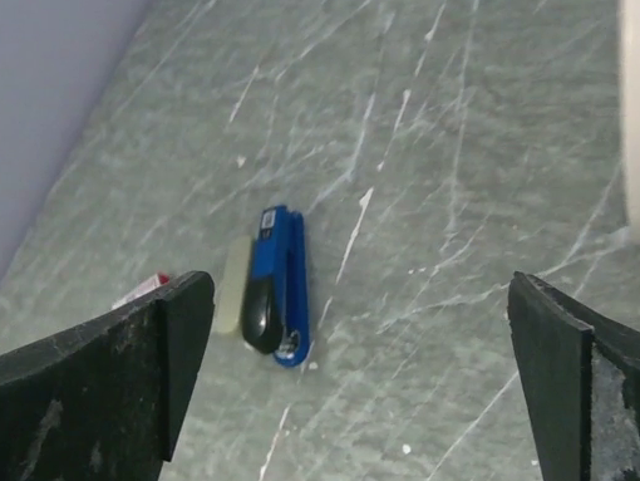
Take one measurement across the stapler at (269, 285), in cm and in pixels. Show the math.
Real size ≈ 5.9 cm
Endpoints: (246, 285), (308, 285)
Apparent size = 308 - 246 = 62 px
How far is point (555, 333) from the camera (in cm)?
11.0
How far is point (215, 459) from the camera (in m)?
0.494
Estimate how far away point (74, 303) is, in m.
0.654
